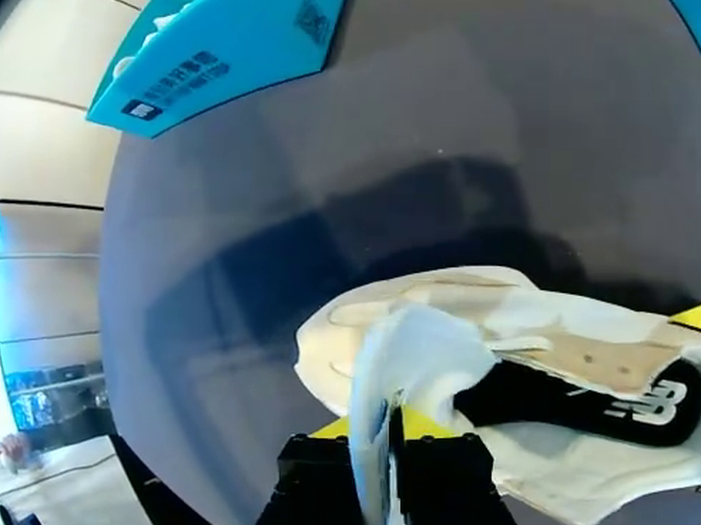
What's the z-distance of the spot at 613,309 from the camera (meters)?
0.110 meters

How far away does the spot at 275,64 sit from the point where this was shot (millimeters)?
240 millimeters

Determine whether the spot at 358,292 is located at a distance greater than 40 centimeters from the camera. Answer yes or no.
no

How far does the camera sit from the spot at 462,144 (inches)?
7.6 inches

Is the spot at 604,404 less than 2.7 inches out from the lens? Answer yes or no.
no

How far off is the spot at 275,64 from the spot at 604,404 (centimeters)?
36.9 centimeters

